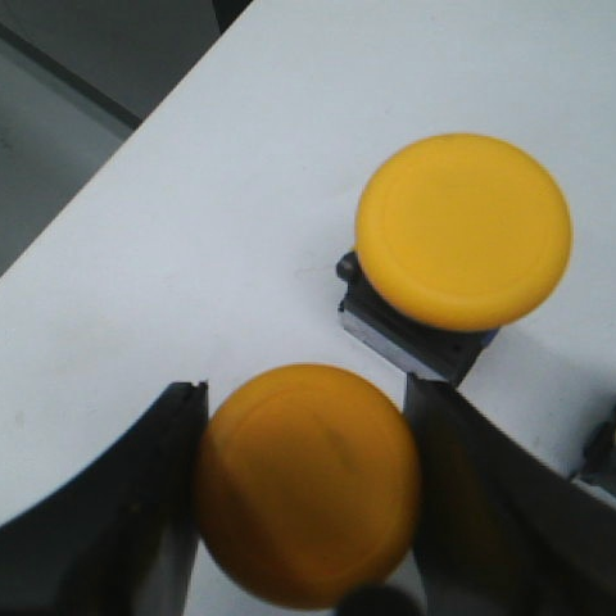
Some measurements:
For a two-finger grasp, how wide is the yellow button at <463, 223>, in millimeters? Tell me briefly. The span of the yellow button at <463, 223> from edge to edge is 38 millimeters.
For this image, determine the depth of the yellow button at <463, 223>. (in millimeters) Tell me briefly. Measured from the camera, the yellow button at <463, 223> is 112 millimeters away.
